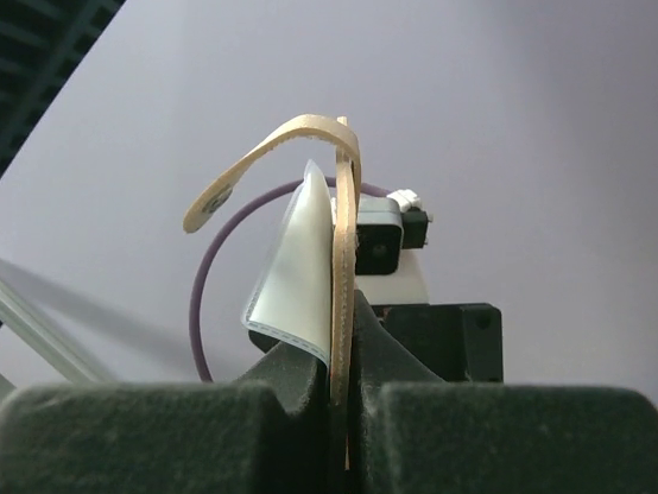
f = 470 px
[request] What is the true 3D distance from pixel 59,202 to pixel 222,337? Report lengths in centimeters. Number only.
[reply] 31.9
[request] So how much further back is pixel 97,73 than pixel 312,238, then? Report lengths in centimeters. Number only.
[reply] 54.1
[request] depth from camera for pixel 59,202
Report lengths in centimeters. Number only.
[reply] 71.0
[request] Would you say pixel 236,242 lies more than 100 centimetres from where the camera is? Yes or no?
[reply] No.
